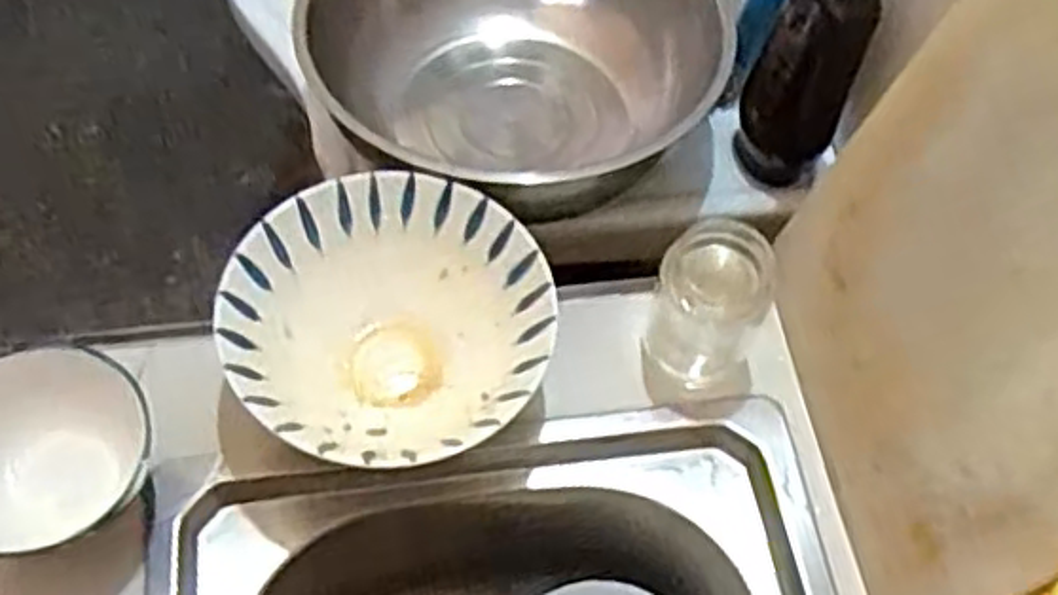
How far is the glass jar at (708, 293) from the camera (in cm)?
68.6
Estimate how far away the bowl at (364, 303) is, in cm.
67.4
